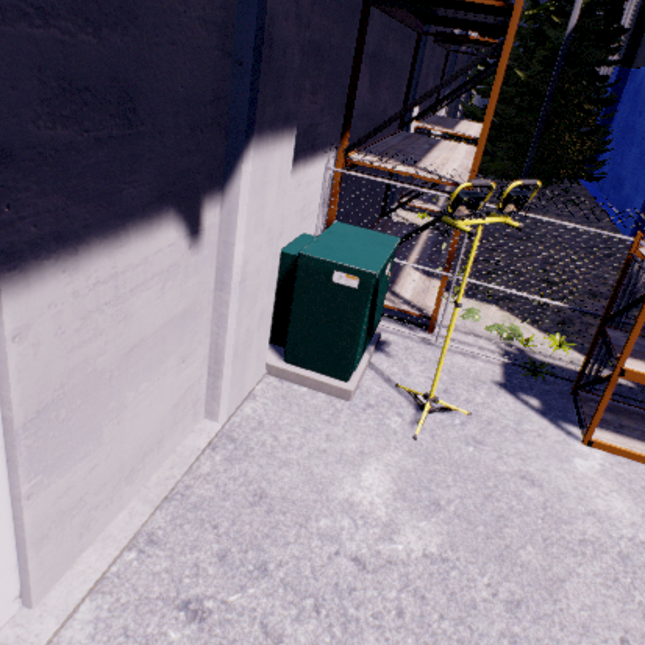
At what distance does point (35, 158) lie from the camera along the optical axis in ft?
7.46

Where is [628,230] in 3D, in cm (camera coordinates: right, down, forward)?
(904, -276, 1406)

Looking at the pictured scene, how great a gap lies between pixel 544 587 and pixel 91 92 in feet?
15.3

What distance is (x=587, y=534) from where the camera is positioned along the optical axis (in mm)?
4673

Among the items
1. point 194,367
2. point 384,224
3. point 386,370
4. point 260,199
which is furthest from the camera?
point 384,224

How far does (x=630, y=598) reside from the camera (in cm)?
419

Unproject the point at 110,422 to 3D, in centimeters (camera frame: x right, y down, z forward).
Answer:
(-144, 65, 361)

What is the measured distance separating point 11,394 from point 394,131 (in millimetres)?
9019

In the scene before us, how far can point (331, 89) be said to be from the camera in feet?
18.9

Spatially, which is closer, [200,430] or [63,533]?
[63,533]

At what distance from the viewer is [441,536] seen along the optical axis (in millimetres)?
4445

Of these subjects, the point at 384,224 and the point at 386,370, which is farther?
the point at 384,224

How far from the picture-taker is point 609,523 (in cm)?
482

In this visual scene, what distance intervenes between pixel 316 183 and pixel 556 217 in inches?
456

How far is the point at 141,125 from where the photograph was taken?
285 cm

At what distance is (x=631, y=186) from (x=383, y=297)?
14589mm

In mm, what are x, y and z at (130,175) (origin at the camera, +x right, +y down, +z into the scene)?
(-1129, -881, 2919)

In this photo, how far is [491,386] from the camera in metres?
6.48

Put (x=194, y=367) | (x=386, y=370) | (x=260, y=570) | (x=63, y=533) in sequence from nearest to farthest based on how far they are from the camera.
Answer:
1. (x=63, y=533)
2. (x=260, y=570)
3. (x=194, y=367)
4. (x=386, y=370)

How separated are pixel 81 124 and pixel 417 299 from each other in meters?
6.12

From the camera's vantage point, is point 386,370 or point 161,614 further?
point 386,370

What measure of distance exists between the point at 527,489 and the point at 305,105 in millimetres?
4511

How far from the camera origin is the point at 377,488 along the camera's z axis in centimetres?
480
